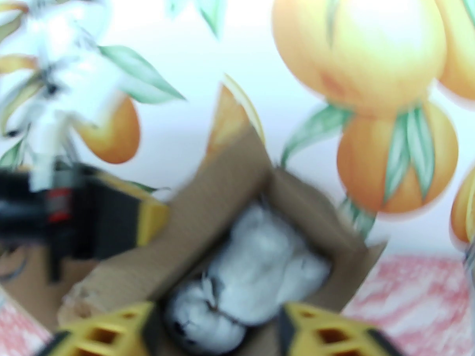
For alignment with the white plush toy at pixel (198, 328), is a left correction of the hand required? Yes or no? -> Yes
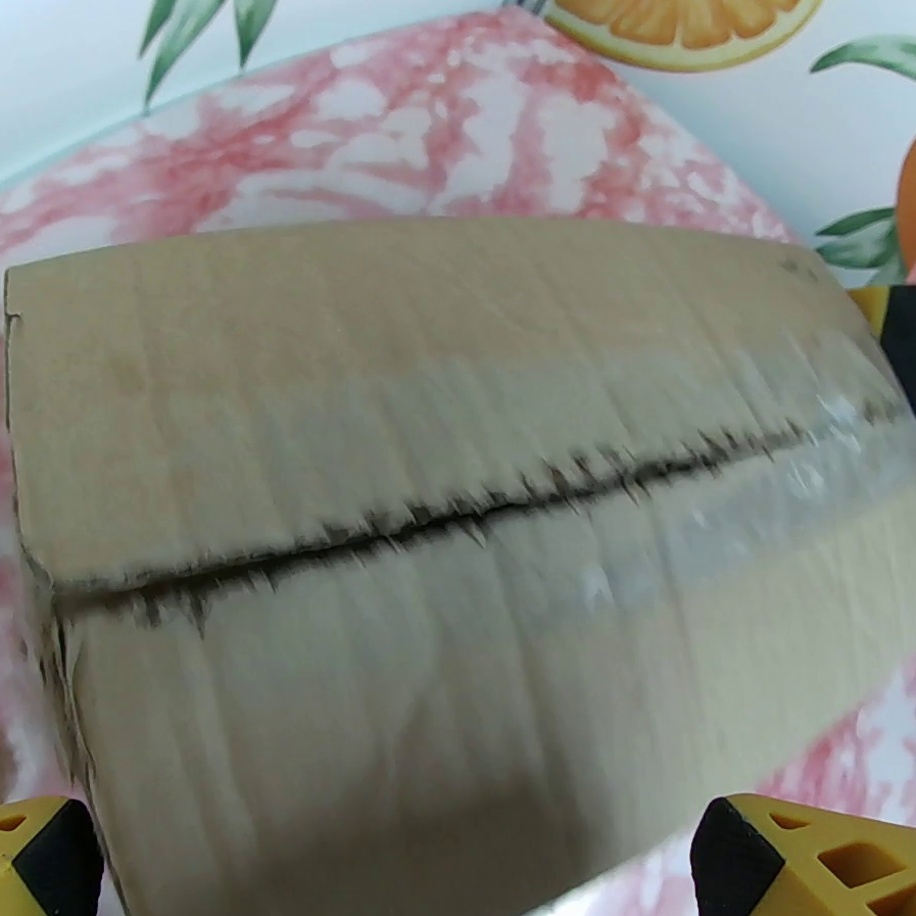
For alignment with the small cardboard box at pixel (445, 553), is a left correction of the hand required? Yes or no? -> No
